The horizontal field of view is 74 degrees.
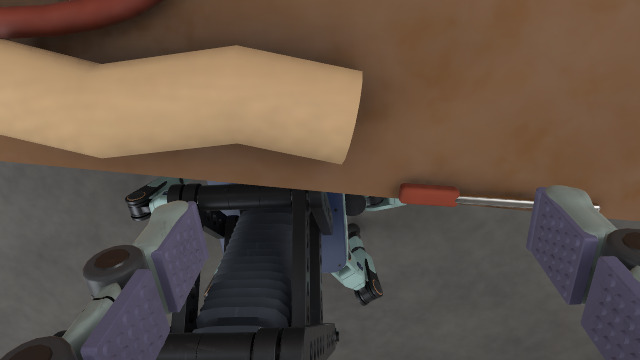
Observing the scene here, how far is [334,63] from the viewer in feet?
1.047

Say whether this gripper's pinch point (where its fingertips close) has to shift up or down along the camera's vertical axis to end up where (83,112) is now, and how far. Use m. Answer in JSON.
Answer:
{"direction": "up", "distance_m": 0.058}

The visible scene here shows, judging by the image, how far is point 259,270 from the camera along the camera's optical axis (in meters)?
0.720

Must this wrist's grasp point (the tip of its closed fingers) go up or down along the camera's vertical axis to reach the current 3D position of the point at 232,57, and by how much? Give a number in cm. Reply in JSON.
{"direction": "up", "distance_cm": 9.2}

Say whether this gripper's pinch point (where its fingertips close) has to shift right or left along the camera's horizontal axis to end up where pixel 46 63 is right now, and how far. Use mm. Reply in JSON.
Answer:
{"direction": "left", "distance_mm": 197}

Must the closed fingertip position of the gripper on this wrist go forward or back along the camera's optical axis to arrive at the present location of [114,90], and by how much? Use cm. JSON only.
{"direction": "forward", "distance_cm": 13.4}

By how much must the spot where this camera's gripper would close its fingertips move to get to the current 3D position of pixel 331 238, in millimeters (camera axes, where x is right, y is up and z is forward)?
(14, -126, 867)

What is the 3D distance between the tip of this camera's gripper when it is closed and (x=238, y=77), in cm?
16.2

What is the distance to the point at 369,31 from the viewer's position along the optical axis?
30.7 cm

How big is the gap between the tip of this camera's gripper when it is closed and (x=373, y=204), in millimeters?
861

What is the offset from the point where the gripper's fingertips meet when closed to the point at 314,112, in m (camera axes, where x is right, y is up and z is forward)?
(-0.017, 0.057, 0.129)

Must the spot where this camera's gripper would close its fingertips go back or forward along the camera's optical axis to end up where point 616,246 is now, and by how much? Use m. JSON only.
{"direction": "back", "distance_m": 0.039}

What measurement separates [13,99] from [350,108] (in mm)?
219

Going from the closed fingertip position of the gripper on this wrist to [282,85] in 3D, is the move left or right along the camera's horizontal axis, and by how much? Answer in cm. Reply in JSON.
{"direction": "left", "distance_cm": 3.7}

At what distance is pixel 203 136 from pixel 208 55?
0.053 m

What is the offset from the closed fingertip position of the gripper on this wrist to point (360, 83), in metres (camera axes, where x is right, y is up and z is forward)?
(0.013, 0.077, 0.136)

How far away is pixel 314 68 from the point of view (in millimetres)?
277

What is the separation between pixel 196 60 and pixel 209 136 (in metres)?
0.050

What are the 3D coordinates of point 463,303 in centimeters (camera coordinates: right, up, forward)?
(49.6, -42.7, 145.6)

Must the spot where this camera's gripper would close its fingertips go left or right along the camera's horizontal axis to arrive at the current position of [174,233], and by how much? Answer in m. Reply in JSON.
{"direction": "left", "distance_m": 0.056}
